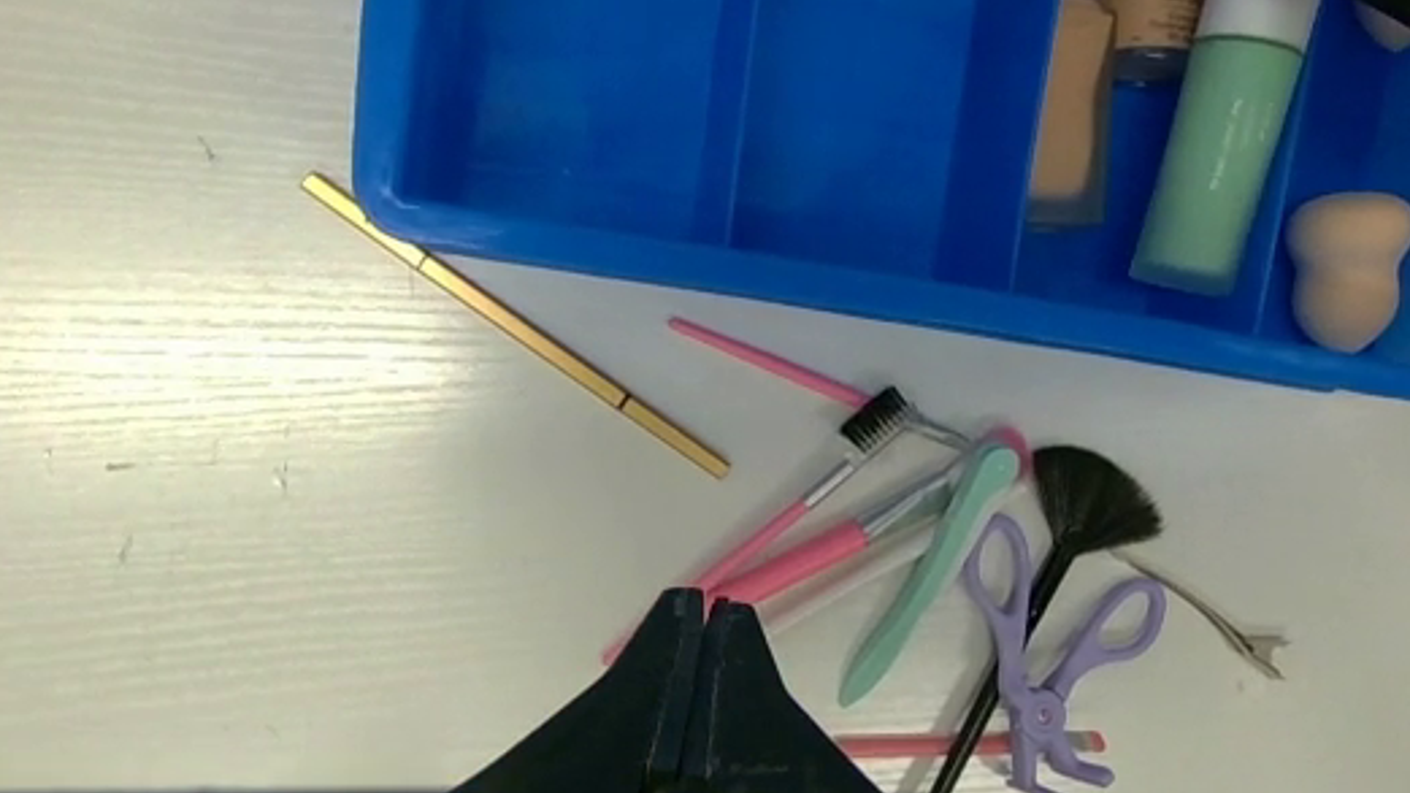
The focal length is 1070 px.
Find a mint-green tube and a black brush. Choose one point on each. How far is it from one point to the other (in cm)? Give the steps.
Mint-green tube: at (1240, 85), depth ≈ 30.8 cm
Black brush: at (1097, 507), depth ≈ 37.9 cm
Difference across the image ≈ 12.5 cm
Depth difference = 37.9 - 30.8 = 7.1 cm
Distance = √(difference across the image² + depth difference²) = √(12.5² + 7.1²) = 14.4 cm
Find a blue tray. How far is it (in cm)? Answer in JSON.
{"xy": [710, 66], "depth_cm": 32.8}
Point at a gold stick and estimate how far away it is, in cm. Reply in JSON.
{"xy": [320, 188], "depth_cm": 31.0}
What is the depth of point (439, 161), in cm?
30.8
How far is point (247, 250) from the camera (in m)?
0.311
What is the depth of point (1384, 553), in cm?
41.3
